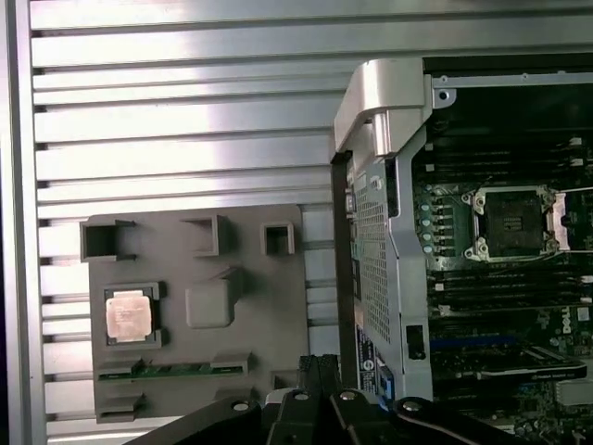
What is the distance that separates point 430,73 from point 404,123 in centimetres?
3.4

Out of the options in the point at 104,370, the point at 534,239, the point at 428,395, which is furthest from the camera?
the point at 534,239

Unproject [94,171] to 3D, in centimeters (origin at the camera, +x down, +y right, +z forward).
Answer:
(-5.8, -20.9, 37.9)

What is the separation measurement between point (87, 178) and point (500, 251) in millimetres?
430

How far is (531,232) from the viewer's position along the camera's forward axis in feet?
1.201

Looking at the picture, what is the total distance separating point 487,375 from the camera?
0.297 metres

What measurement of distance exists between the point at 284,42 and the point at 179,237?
233 millimetres

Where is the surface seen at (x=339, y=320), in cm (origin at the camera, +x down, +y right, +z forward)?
(9.2, 4.4, 36.6)

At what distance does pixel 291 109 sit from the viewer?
1.262 feet

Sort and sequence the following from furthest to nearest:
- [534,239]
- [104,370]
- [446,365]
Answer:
[534,239], [104,370], [446,365]

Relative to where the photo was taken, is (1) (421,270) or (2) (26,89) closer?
(1) (421,270)

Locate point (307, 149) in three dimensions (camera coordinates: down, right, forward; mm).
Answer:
(-81, 12, 385)

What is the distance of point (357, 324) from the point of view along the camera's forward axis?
351 millimetres

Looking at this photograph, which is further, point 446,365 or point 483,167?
point 483,167

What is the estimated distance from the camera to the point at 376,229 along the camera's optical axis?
0.260 m

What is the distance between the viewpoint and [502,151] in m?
0.368

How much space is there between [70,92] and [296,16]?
0.251 m

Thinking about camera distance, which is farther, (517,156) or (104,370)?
(517,156)

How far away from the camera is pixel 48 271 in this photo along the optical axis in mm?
376

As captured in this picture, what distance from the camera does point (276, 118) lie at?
1.259 ft

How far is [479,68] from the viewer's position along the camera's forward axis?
217 millimetres

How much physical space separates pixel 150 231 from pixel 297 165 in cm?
16.5

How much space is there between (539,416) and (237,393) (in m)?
0.302
